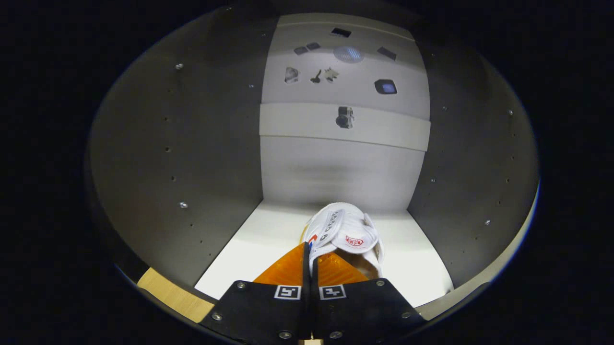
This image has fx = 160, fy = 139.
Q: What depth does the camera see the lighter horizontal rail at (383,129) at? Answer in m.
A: 0.248
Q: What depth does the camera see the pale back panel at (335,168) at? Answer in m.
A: 0.287
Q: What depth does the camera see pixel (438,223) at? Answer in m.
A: 0.187
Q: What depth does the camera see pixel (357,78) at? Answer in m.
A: 0.221
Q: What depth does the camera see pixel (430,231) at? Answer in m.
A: 0.204
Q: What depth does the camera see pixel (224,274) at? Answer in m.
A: 0.147
